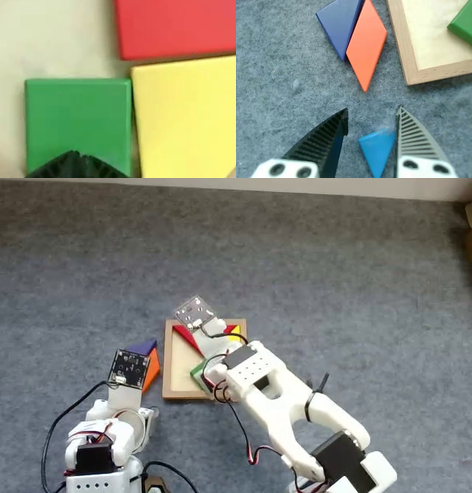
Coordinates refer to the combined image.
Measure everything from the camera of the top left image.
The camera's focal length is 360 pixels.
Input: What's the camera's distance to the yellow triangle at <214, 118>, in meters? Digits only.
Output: 0.121
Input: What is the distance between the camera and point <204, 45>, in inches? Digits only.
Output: 4.7
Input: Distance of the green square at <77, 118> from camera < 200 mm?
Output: Yes.
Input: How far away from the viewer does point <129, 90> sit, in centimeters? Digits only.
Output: 11.8
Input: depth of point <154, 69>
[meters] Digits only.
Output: 0.118
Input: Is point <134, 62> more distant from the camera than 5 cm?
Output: Yes.
